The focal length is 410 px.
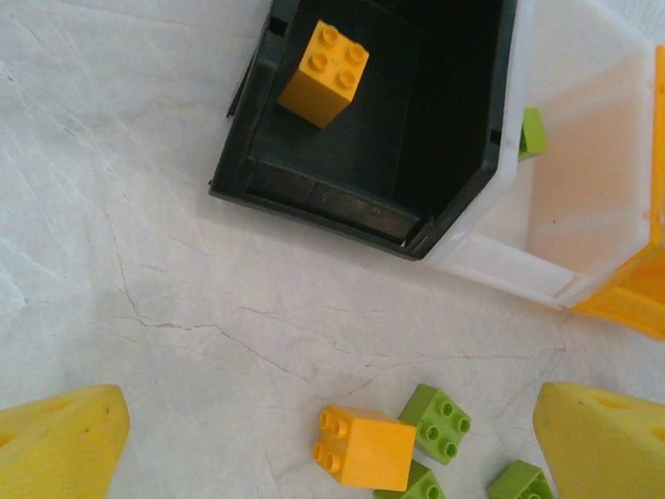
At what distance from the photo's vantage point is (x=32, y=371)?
0.174 metres

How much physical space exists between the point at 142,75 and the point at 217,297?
0.120m

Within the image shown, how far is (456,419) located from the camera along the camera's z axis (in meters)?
0.235

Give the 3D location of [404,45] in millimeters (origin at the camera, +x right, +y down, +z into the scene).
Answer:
(53, -140, 277)

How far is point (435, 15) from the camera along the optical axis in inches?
10.54

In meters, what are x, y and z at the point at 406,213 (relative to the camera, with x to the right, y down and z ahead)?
(0.041, -0.019, 0.209)

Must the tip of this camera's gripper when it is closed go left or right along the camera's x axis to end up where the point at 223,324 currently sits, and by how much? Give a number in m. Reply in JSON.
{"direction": "left", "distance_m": 0.053}

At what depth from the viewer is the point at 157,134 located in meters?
0.207

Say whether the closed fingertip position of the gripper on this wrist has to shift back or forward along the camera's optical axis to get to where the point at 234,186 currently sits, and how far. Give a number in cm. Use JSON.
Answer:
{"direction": "forward", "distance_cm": 9.3}

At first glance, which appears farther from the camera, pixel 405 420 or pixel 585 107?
pixel 585 107

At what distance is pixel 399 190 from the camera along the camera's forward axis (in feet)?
0.826

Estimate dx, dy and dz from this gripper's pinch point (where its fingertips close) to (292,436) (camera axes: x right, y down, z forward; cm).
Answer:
(-1.9, 6.4, 12.5)

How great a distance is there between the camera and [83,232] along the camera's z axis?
0.188 metres

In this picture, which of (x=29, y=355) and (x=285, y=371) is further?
(x=285, y=371)

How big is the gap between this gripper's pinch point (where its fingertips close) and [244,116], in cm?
11.9

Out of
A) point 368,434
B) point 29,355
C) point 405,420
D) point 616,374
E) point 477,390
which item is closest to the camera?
point 29,355

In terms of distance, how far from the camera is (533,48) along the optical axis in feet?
0.920

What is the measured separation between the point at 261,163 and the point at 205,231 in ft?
0.176

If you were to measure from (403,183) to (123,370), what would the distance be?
182mm

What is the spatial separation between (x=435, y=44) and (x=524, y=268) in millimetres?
154

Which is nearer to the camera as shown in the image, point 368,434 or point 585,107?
point 368,434

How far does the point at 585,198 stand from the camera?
0.890ft

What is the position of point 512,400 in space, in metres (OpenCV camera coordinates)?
(0.130, 0.105, 0.283)

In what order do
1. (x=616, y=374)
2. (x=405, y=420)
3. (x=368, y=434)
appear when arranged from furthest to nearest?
(x=616, y=374), (x=405, y=420), (x=368, y=434)

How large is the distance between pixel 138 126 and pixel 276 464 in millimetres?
187

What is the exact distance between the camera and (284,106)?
0.234m

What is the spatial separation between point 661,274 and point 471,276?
8.32 inches
